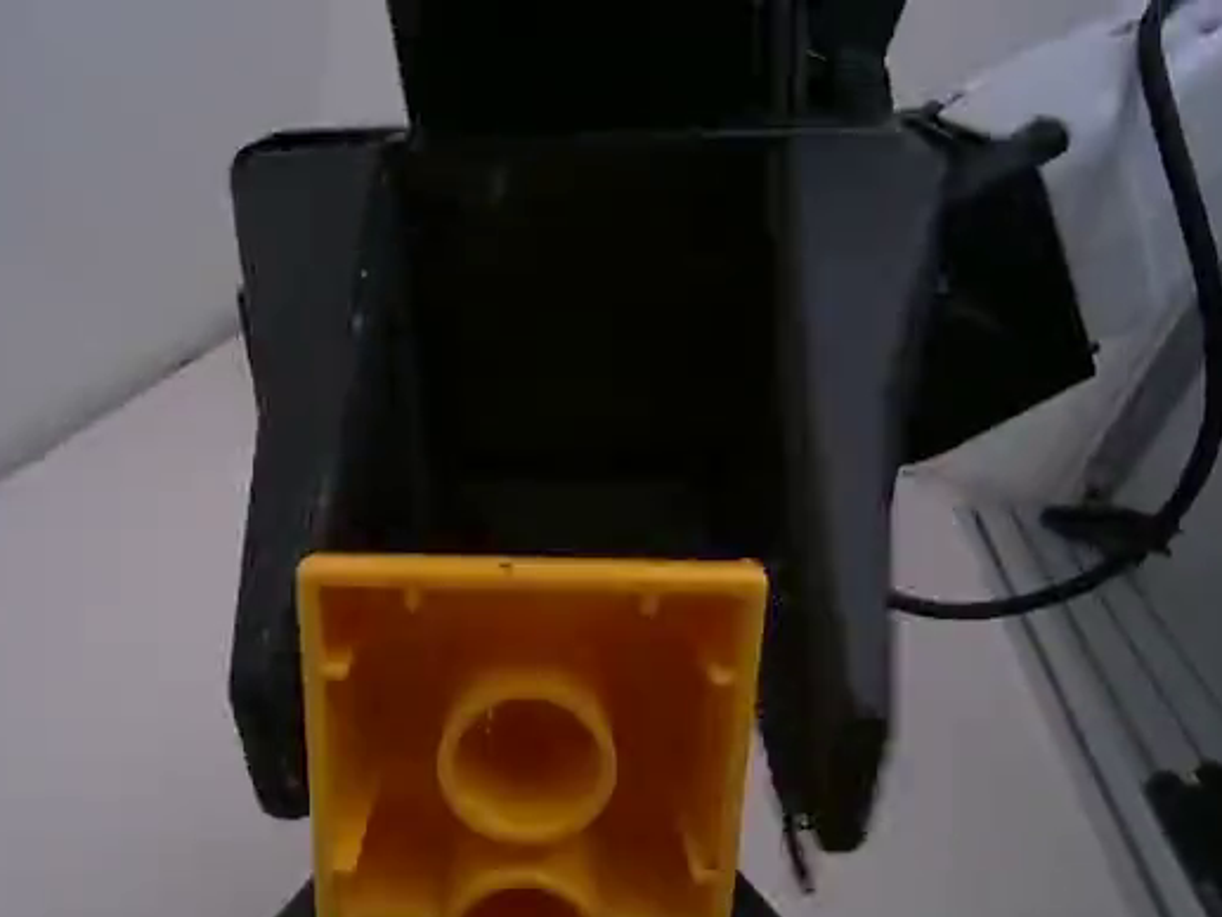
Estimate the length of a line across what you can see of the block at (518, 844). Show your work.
True size ≈ 3.2 cm
Opposite edges: (313, 844), (736, 844)
Size in the image = 736 − 313 = 423 px
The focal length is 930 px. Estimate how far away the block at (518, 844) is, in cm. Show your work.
Distance from the camera = focal length × true size ÷ size in the image = 930 × 3.2 ÷ 423 = 7.0 cm
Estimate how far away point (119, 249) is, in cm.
61.3
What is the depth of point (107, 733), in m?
0.411
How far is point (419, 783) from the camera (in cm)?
7.2
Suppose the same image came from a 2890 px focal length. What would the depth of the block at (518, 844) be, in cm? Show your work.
Distance from the camera = focal length × true size ÷ size in the image = 2890 × 3.2 ÷ 423 = 21.9 cm
